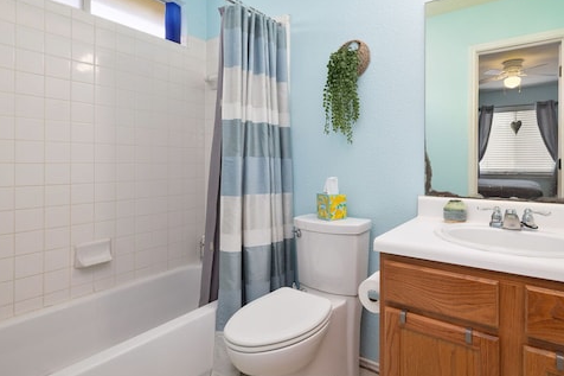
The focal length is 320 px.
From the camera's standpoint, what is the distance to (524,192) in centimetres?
127

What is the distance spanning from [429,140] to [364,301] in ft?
2.67

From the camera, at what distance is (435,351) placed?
102cm

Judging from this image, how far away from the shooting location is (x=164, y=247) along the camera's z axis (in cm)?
235

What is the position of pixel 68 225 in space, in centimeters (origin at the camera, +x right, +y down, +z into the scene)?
(-114, 19, 191)

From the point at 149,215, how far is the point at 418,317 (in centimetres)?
181

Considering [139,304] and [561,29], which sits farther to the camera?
[139,304]

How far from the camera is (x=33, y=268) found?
182 centimetres

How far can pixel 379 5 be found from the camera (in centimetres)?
161

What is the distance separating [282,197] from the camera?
6.45 ft

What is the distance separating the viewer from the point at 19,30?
5.53 ft

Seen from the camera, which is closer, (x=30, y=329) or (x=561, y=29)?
(x=561, y=29)

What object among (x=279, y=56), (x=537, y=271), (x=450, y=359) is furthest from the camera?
(x=279, y=56)

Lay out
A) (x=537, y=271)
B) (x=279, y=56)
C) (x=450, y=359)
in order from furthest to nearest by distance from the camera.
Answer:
1. (x=279, y=56)
2. (x=450, y=359)
3. (x=537, y=271)

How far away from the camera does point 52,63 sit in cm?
180

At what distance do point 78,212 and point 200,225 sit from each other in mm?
819

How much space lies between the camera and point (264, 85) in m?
1.81

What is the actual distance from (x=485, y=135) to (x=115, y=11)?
94.1 inches

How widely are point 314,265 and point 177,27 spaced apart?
2.04 m

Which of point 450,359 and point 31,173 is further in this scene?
point 31,173

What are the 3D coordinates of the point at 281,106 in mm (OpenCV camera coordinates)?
(6, -510, 1964)

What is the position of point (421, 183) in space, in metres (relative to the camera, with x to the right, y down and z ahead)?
(0.71, -0.03, 1.55)

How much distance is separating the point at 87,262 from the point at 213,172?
34.2 inches
